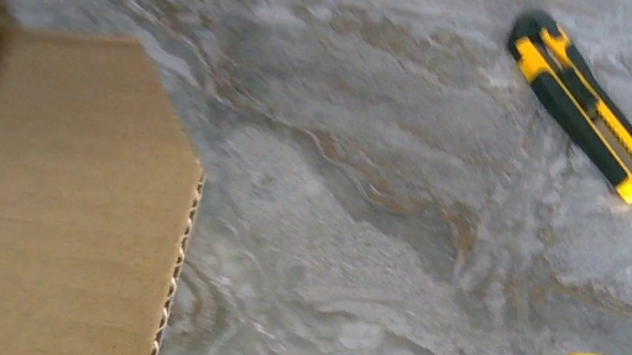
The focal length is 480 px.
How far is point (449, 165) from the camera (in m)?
0.304
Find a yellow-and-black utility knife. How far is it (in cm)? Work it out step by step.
Position in the image: (559, 77)
Opposite edges: (581, 147), (624, 116)
Apparent size = sqrt((624 - 581)**2 + (147 - 116)**2) = 53 px
Actual size ~ 3.3 cm
Distance = focal length * actual size / apparent size = 480 * 3.3 / 53 = 29.9 cm
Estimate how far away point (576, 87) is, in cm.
30.6
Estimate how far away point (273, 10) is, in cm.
34.8
